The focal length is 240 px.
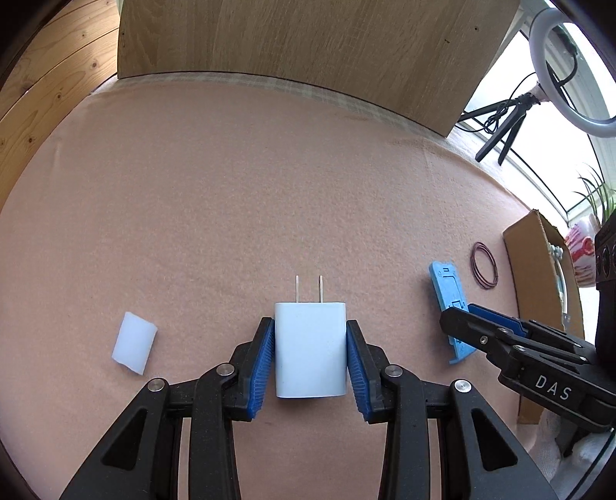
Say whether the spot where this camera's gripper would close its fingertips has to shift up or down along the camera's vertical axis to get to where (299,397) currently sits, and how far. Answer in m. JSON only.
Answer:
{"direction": "down", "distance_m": 0.029}

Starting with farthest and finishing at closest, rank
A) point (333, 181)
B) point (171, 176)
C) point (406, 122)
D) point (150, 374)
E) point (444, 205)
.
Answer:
point (406, 122) → point (444, 205) → point (333, 181) → point (171, 176) → point (150, 374)

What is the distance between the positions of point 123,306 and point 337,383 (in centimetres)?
12.7

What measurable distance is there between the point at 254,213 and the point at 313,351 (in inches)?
3.79

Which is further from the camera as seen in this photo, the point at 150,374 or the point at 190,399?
the point at 150,374

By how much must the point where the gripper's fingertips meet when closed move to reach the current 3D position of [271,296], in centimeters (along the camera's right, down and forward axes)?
(-2.2, -1.5, 0.4)

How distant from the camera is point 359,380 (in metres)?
0.081

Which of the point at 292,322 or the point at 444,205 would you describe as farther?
the point at 444,205

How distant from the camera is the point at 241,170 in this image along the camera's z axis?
0.165 m

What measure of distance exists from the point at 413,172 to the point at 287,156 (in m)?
0.135

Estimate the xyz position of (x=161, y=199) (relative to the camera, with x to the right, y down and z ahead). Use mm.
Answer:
(-103, -44, 138)

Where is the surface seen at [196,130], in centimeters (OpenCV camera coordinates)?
(-10.1, -11.7, 17.1)

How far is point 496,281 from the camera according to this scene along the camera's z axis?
0.640 ft

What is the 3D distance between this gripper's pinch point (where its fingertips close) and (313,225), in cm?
6.7

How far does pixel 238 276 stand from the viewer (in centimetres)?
13.4

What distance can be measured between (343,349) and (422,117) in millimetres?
348

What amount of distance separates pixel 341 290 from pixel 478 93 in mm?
530

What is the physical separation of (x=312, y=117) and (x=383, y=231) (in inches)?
5.62

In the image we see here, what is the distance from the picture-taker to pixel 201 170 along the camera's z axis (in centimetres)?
15.6

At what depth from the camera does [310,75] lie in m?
0.240

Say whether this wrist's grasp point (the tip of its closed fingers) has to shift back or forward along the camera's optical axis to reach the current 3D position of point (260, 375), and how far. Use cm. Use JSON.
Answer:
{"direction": "back", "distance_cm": 4.8}

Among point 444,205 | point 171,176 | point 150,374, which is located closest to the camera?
point 150,374

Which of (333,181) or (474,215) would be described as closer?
(333,181)

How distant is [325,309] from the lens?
11.1 cm

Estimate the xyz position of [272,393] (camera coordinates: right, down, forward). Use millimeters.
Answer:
(-20, 71, 113)

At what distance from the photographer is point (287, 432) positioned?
0.106 metres

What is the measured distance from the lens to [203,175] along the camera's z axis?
154mm
